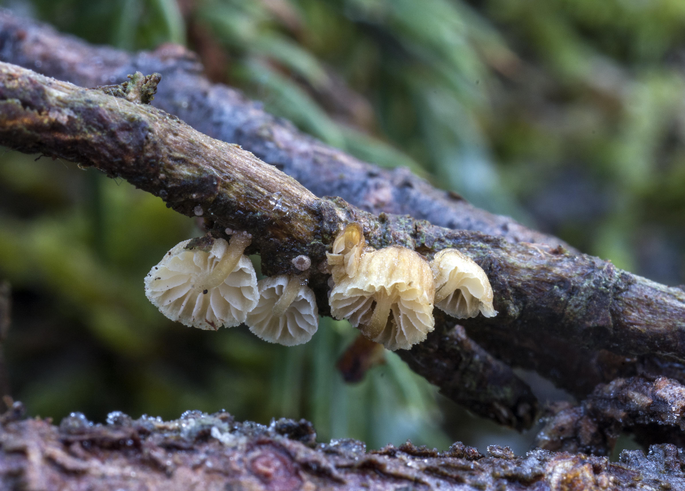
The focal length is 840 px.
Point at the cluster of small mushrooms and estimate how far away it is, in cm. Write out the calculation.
Position in the image: (290, 302)
Opposite edges: (145, 286), (490, 294)
Apparent span = sqrt((490 - 145)^2 + (294 - 286)^2) = 345 px
Real span: about 2.1 cm
Depth = focal length * real span / apparent span = 840 * 2.1 / 345 = 5.1 cm
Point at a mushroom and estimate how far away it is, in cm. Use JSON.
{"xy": [205, 283], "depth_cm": 5.1}
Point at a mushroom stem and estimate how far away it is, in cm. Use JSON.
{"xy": [225, 262], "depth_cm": 5.0}
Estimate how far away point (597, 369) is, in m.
0.061
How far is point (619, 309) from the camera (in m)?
0.054
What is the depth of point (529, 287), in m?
0.054
